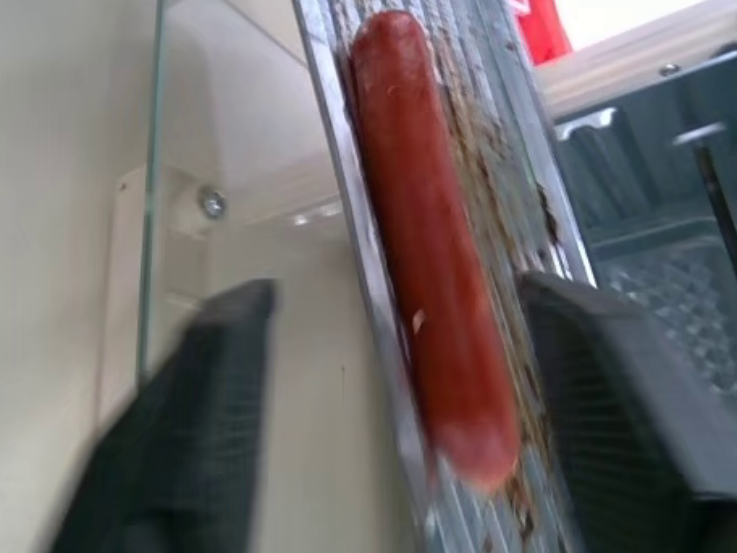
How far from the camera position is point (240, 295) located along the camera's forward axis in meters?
0.092

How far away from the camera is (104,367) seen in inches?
7.12

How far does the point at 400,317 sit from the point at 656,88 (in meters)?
0.235

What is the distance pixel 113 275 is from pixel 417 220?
0.121m

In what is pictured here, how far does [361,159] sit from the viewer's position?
108 mm

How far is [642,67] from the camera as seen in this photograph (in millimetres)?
275

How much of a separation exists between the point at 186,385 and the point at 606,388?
46 millimetres

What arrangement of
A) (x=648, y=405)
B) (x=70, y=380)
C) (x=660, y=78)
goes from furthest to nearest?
(x=660, y=78), (x=70, y=380), (x=648, y=405)

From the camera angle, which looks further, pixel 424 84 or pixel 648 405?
pixel 424 84

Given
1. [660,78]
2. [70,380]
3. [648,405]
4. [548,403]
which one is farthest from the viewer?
[660,78]

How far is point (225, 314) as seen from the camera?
8.4 centimetres

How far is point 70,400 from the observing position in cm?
17.0

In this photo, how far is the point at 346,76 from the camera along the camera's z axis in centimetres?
11.2

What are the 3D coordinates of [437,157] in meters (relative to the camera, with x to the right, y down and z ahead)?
(0.011, -0.020, 0.106)

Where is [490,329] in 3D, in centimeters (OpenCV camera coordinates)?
(1.9, 0.8, 10.2)

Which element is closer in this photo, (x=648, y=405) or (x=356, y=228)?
(x=648, y=405)

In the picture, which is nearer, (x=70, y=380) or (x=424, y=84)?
(x=424, y=84)

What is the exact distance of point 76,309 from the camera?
177mm

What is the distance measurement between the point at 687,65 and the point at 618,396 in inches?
9.84

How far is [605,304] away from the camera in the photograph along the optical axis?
82 mm

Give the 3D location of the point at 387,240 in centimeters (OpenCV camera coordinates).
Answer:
(0.3, -0.6, 10.6)

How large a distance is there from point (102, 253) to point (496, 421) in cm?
13.7

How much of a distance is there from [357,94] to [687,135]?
0.236 meters
